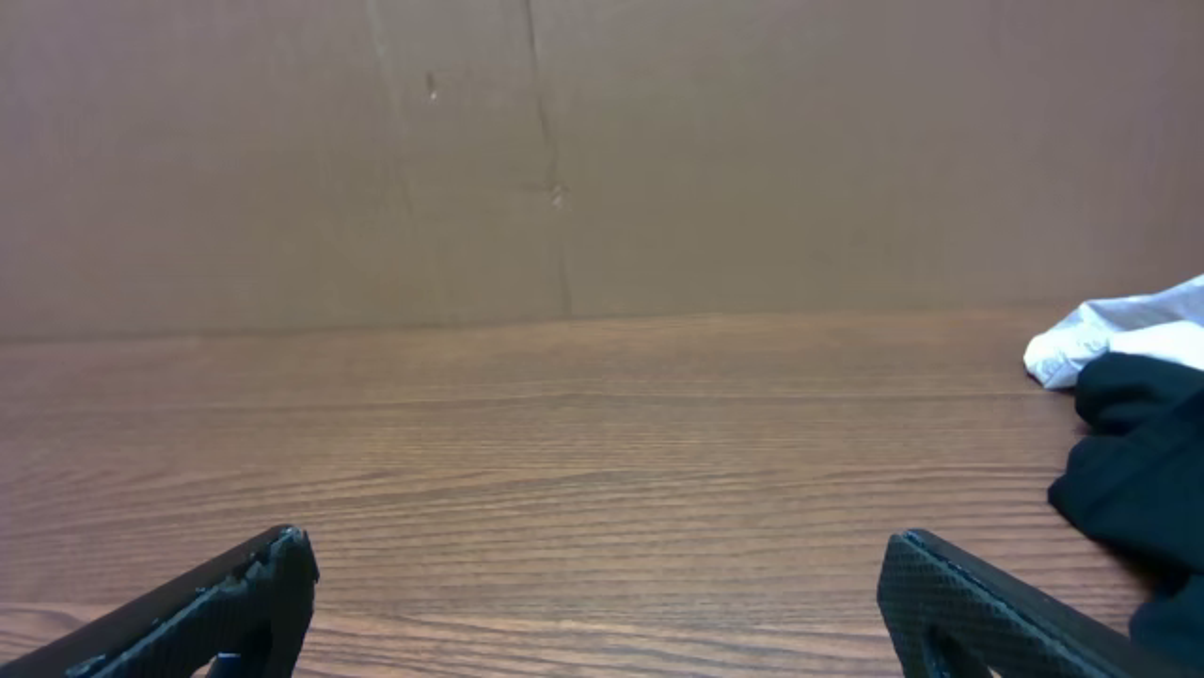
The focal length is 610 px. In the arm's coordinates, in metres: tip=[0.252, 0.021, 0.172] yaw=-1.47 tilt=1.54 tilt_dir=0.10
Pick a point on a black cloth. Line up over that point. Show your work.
Black cloth: at (1125, 492)
Spot straight below the gripper: below the image
Offset right in the image ≈ 0.264 m
Offset up in the image ≈ 0.182 m
Image right, in the arm's axes = (cos(yaw), sin(yaw)) = (cos(-1.47), sin(-1.47)) = (0.101, -0.995)
Image up, in the arm's axes = (-sin(yaw), cos(yaw)) = (0.995, 0.101)
Move = offset right × image right + offset up × image up = 0.264 × (0.101, -0.995) + 0.182 × (0.995, 0.101) = (0.208, -0.244) m
Target = tip + move = (0.252, 0.021) + (0.208, -0.244) = (0.460, -0.223) m
Distance to move = √(0.208² + (-0.244)²) = 0.321 m
Lined up before moving (within 0.02 m)? 0.321 ≥ 0.02, so no
